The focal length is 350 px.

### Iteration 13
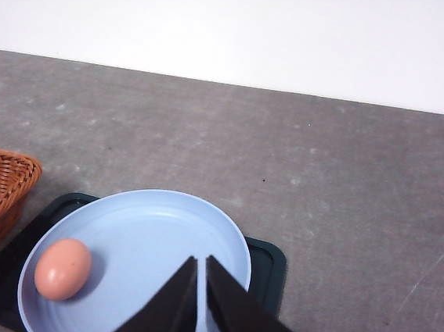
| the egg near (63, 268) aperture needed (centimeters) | 4.3 |
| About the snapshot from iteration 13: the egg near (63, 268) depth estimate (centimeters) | 29.0 |

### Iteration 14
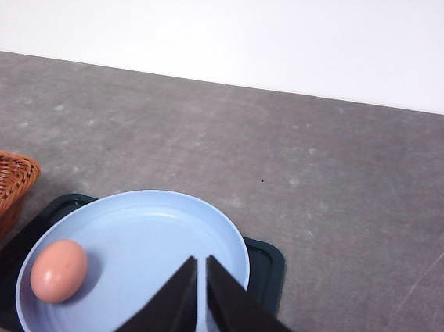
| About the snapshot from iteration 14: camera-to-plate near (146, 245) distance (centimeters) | 35.9 |
